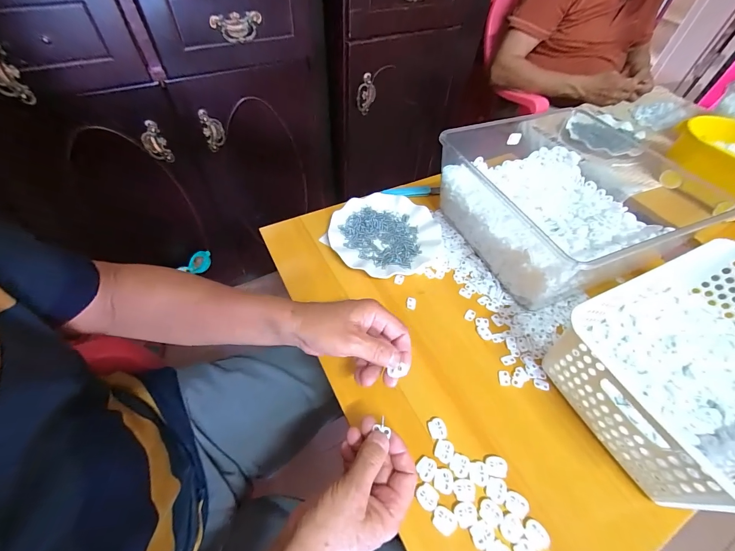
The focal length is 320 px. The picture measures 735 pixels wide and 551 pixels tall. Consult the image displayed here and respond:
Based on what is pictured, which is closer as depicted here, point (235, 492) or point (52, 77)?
point (235, 492)

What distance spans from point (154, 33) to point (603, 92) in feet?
3.507

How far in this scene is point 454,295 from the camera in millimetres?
488

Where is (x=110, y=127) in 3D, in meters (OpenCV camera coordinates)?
(-0.477, -0.275, 0.592)

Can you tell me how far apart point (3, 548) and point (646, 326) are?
2.048ft

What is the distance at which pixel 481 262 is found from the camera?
1.701ft

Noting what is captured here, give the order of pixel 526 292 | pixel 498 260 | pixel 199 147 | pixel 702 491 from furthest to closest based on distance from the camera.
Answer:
pixel 199 147, pixel 498 260, pixel 526 292, pixel 702 491

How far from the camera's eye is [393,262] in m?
0.503

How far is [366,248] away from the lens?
531mm

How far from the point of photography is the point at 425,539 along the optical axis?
1.008 feet

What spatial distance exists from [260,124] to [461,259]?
559mm

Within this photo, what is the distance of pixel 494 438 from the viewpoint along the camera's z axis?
367 millimetres

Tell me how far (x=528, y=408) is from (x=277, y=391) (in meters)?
0.344

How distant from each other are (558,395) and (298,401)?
0.355 metres

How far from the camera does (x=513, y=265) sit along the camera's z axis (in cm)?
46.0

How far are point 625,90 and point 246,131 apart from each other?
0.992 meters

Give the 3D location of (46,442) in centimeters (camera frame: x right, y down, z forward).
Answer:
(-24.3, 12.7, 24.2)

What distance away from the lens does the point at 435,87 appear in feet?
3.787

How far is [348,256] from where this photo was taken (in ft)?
1.647

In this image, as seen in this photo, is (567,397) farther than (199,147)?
No

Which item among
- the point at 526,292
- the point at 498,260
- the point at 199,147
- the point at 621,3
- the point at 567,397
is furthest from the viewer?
the point at 621,3

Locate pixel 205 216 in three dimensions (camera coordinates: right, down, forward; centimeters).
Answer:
(-39.7, -14.3, 78.0)
